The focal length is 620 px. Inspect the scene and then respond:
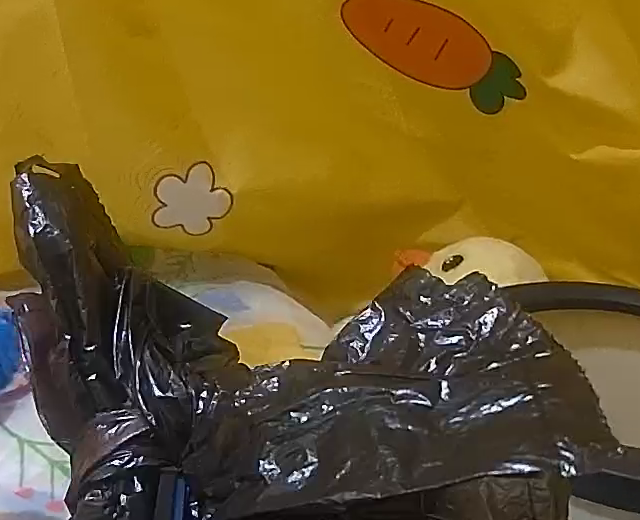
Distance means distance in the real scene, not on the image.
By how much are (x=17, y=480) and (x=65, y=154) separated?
0.250 metres

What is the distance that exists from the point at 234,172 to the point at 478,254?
20.1 cm

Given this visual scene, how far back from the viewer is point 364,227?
0.569 meters

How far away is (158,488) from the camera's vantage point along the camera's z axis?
0.339 ft

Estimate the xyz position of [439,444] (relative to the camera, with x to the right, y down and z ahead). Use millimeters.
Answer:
(20, 29, 96)

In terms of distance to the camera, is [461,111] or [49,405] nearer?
[49,405]

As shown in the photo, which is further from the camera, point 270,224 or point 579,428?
point 270,224

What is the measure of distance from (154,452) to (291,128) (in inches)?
16.92

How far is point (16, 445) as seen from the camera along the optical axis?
33.7 cm

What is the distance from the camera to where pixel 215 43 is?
0.479m

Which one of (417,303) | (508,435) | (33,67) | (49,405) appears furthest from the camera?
(33,67)

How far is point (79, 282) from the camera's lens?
0.462 ft

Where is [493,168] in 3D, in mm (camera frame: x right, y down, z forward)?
(164, -88, 563)

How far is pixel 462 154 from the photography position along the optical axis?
57.3 centimetres

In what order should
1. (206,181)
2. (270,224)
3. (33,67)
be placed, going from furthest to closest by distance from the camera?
(270,224) > (206,181) > (33,67)

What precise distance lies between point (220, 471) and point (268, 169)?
41.7 cm

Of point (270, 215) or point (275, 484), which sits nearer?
point (275, 484)

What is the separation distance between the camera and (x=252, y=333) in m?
0.442

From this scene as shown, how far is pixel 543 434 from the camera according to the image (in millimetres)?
94

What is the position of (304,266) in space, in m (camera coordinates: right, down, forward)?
(-0.014, 0.006, 0.573)

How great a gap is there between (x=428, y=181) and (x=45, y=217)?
0.478 m

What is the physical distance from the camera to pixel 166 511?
0.312 feet

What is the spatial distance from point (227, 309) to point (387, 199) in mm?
185
